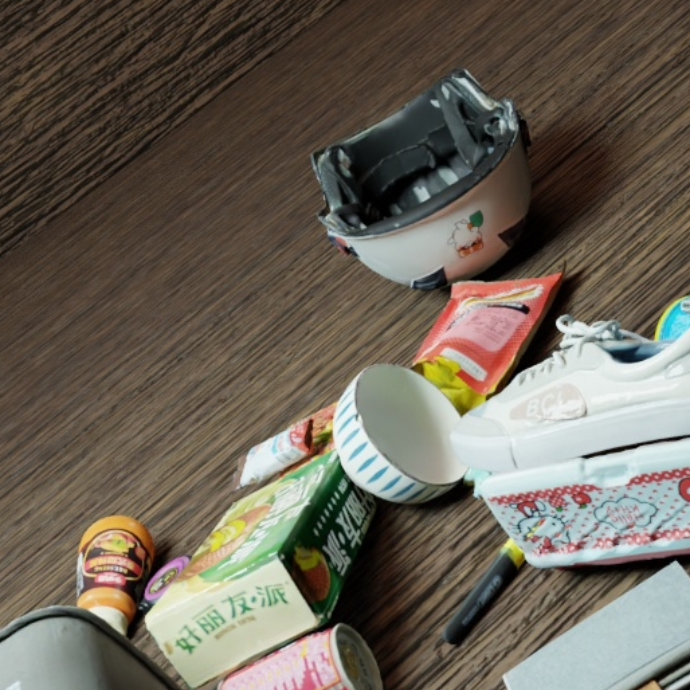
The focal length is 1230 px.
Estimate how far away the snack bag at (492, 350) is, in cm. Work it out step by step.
Edge pixels: (531, 278), (460, 412)
Actual size across the view ≈ 13.7 cm
Apparent size = √((531 − 460)² + (412 − 278)²) = 152 px
Distance from the camera = focal length × actual size / apparent size = 1230 × 13.7 / 152 = 110.9 cm
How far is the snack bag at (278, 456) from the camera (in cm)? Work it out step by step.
Edge pixels: (240, 473), (329, 425)
Actual size across the view ≈ 8.9 cm
Apparent size = √((329 − 240)² + (473 − 425)²) = 101 px
Distance from the camera = focal length × actual size / apparent size = 1230 × 8.9 / 101 = 108.4 cm
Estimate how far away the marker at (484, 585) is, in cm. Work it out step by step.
Edge pixels: (519, 547), (448, 644)
Actual size across the view ≈ 8.4 cm
Apparent size = √((519 − 448)² + (644 − 547)²) = 120 px
Distance from the camera = focal length × actual size / apparent size = 1230 × 8.4 / 120 = 86.1 cm
